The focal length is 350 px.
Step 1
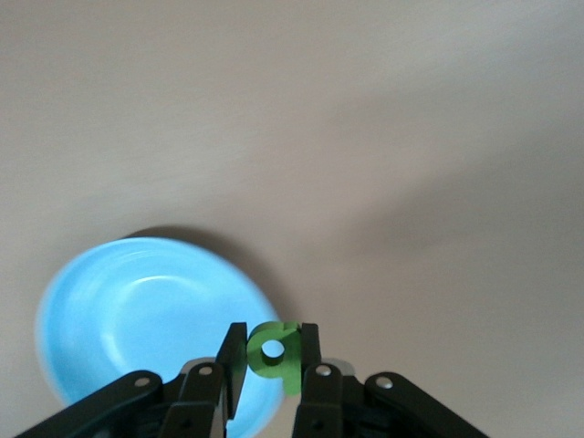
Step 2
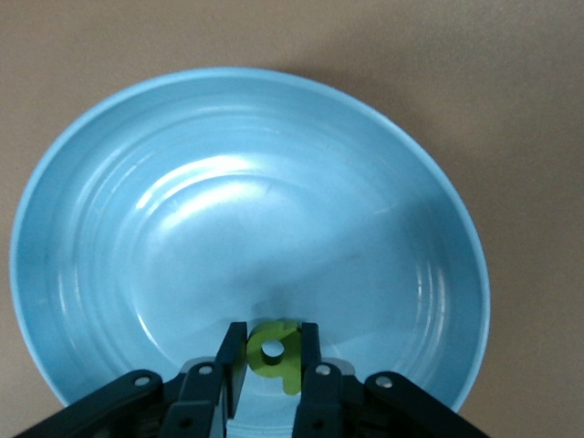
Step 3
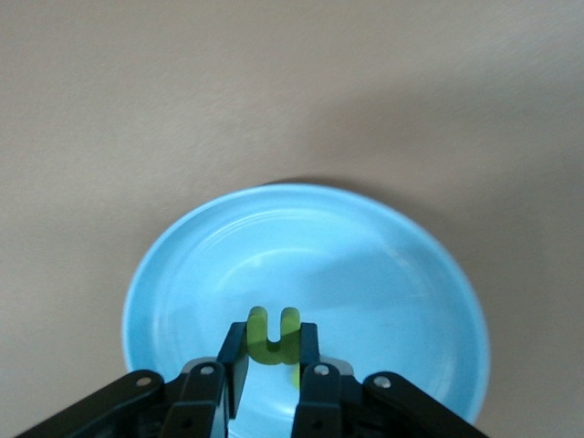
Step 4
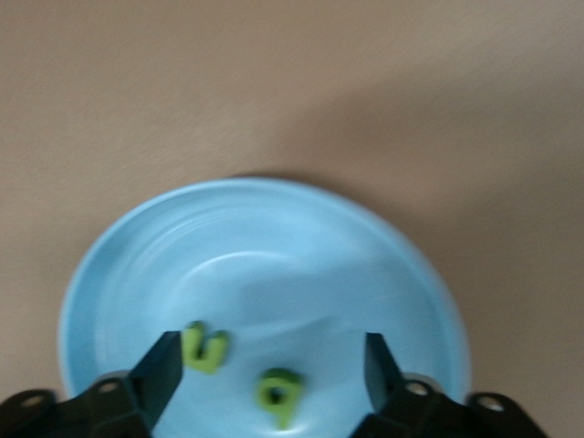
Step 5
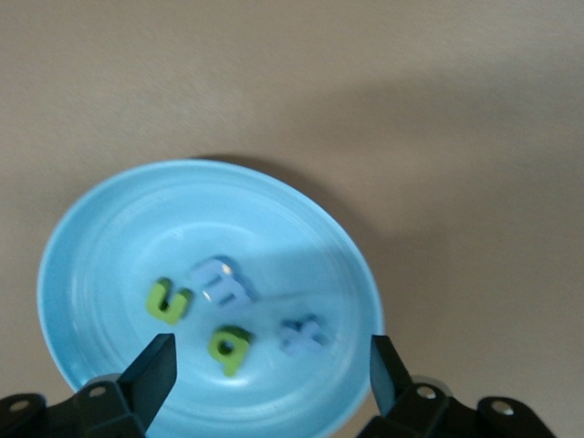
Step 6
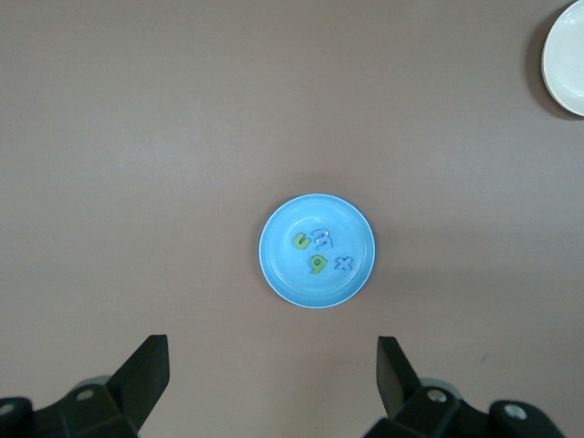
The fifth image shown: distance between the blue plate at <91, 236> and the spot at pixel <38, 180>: 2 in
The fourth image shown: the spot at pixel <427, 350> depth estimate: 7 in
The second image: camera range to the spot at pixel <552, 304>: 6 in
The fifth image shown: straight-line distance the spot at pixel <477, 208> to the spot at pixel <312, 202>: 4 in
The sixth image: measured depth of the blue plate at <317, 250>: 25 in
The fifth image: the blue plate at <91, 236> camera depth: 8 in
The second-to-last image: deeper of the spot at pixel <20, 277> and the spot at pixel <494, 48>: The spot at pixel <20, 277>
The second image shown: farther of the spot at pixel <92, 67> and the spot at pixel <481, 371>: The spot at pixel <481, 371>
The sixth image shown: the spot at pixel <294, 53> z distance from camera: 24 in
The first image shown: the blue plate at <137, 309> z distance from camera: 12 in
